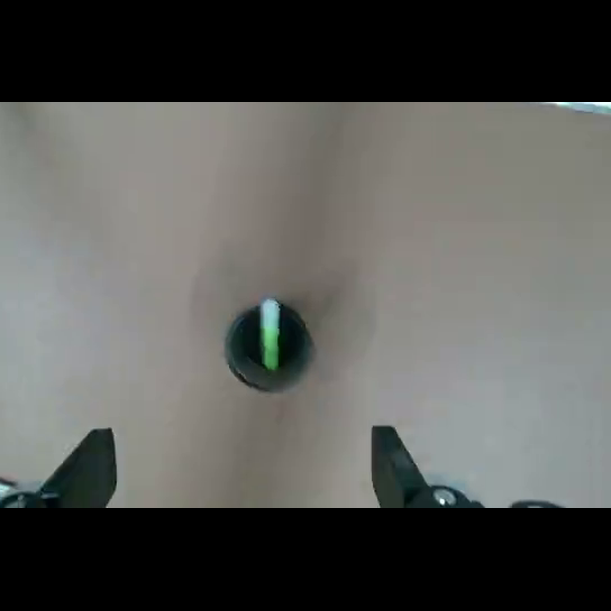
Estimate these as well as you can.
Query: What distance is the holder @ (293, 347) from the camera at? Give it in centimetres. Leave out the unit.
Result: 49.2
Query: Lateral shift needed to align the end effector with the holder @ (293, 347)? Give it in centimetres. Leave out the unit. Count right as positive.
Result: 3.3
